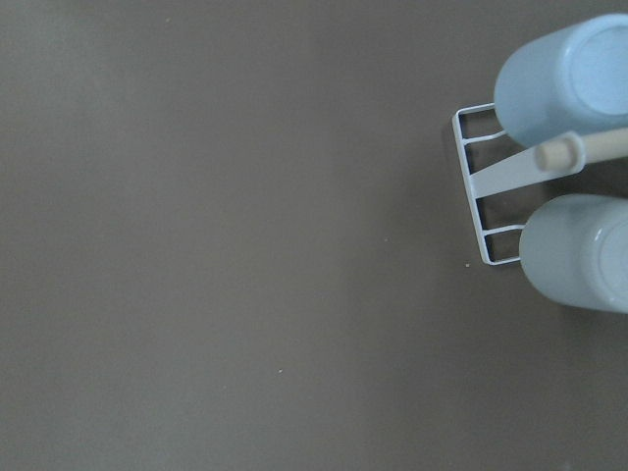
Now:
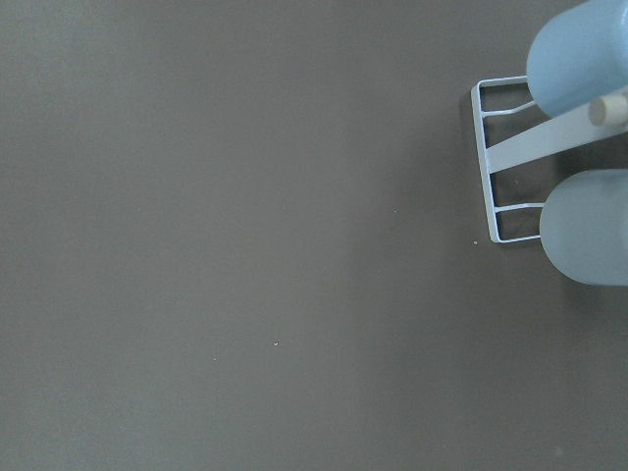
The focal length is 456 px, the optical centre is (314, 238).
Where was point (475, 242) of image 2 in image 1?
[467, 265]
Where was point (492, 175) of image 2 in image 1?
[478, 199]
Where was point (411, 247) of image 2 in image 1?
[404, 274]
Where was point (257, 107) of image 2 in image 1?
[249, 152]
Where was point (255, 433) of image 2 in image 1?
[267, 458]
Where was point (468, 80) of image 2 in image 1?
[449, 108]
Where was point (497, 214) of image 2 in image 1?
[486, 237]
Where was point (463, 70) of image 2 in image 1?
[443, 99]
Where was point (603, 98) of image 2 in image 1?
[544, 145]
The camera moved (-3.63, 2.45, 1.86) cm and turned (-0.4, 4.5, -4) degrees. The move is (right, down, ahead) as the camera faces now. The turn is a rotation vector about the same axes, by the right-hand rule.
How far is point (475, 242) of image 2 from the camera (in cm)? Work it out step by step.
Match in image 1: (467, 265)
Lens distortion: small
Without the rotation = (467, 265) rotated by (0.4, -4.5, 4) degrees = (426, 270)
Shift in x = 426 - 475 = -49 px
Pixels from centre = 426 - 314 = 112 px
Depth = (focal length * move right - pixels from centre * move ahead) / shift = (456 * (-3.63) - 112 * 1.86) / (-49) = (-1655.28 - 208.32) / (-49) = -1863.6 / (-49) = 38.0 cm
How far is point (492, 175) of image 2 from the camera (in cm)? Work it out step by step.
Match in image 1: (478, 199)
Lens distortion: small
Without the rotation = (478, 199) rotated by (0.4, -4.5, 4) degrees = (441, 207)
Shift in x = 441 - 492 = -51 px
Pixels from centre = 441 - 314 = 127 px
Depth = (focal length * move right - pixels from centre * move ahead) / shift = (456 * (-3.63) - 127 * 1.86) / (-51) = (-1655.28 - 236.22) / (-51) = -1891.5 / (-51) = 37.1 cm
